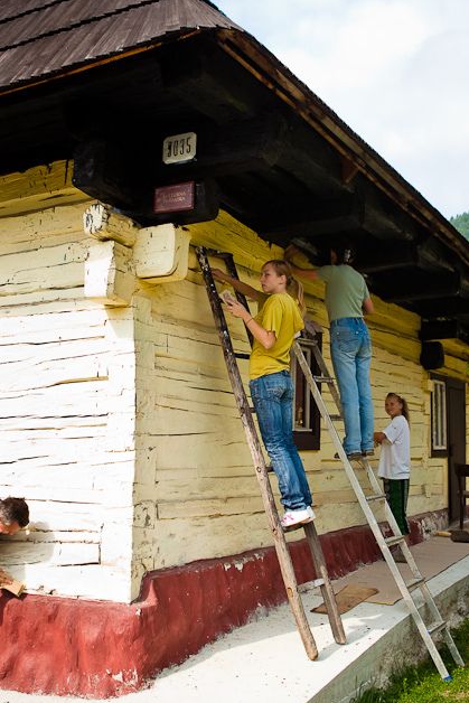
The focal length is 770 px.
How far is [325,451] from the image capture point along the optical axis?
716 centimetres

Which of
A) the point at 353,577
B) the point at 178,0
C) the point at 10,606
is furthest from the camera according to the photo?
the point at 353,577

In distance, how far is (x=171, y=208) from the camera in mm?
4433

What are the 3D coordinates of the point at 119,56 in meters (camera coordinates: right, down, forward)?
(-0.53, -1.36, 3.41)

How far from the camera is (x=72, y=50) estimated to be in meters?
3.67

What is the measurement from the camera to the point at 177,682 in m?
4.14

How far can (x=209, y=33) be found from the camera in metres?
3.30

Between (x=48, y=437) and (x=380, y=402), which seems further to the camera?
(x=380, y=402)

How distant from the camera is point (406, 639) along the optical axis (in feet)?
17.9

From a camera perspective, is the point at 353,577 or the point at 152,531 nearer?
the point at 152,531

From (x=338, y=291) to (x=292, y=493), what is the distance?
2.02 metres

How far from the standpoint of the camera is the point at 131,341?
4380 mm

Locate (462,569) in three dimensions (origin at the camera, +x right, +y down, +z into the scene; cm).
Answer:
(214, 204, 754)

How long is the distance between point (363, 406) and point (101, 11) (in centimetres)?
380

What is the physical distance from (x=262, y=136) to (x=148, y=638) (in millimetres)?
2747

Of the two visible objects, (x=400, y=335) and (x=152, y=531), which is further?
(x=400, y=335)

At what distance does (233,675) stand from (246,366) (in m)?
2.21

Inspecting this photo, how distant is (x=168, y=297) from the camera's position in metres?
4.78

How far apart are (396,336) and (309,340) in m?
3.78

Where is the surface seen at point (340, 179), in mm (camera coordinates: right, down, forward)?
(706, -1143, 5053)

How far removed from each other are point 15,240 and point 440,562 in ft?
17.6

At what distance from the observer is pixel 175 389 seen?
4.78 meters

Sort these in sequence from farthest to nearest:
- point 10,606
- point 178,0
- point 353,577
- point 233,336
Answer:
1. point 353,577
2. point 233,336
3. point 10,606
4. point 178,0
